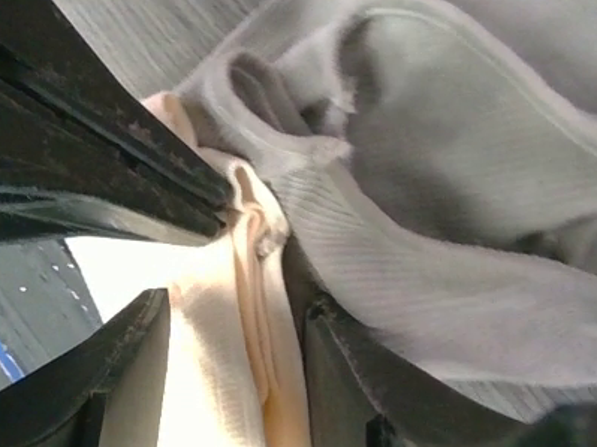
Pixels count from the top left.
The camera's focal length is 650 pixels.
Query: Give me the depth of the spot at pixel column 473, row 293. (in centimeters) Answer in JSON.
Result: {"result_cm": 12.0}
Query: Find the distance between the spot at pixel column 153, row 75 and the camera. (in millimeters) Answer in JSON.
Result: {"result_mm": 166}
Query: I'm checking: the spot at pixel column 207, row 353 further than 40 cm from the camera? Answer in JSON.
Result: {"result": false}
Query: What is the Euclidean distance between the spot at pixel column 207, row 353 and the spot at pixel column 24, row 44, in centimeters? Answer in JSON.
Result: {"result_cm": 7.8}
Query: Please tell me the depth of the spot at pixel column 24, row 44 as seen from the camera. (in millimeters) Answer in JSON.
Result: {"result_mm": 93}
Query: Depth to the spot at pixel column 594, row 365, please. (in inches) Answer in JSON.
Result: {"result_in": 4.8}
